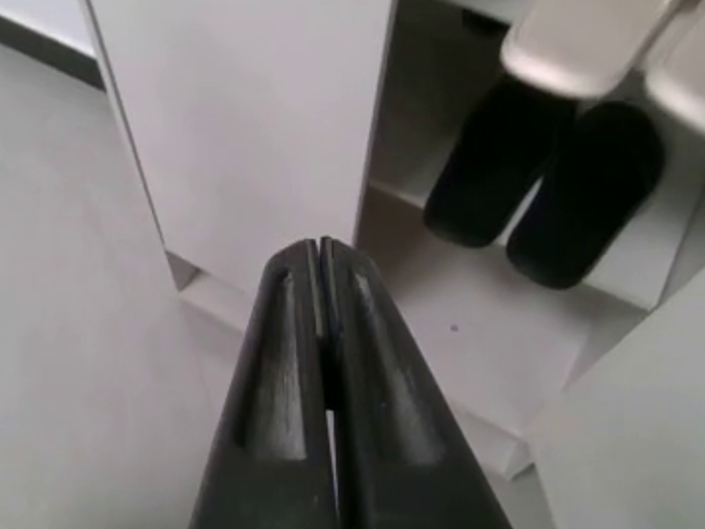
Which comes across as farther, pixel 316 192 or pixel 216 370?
pixel 216 370

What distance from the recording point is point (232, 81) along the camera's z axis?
521mm

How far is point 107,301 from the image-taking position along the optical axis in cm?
112.2

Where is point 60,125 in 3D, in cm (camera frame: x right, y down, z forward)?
(-61.3, -29.2, 129.1)

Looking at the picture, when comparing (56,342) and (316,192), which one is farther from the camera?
(56,342)

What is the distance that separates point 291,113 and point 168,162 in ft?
0.613

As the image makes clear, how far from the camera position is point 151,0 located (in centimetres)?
49.2

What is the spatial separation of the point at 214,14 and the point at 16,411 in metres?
0.812

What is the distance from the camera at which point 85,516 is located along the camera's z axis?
0.919 metres

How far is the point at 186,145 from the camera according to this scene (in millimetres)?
608

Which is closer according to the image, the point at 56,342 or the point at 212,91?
the point at 212,91

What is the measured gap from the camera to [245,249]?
0.703m

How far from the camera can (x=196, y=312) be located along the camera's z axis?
1.114 metres

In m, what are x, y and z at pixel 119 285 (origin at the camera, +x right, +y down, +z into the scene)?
(-0.432, 0.038, 1.143)

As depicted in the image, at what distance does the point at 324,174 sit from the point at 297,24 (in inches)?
5.43

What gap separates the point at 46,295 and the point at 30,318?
2.12 inches

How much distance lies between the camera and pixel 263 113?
0.532m

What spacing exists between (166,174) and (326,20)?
11.48 inches

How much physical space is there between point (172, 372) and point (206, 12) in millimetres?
707

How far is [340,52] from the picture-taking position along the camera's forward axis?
45.5cm

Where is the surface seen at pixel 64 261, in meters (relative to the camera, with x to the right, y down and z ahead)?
(-0.548, -0.007, 1.160)
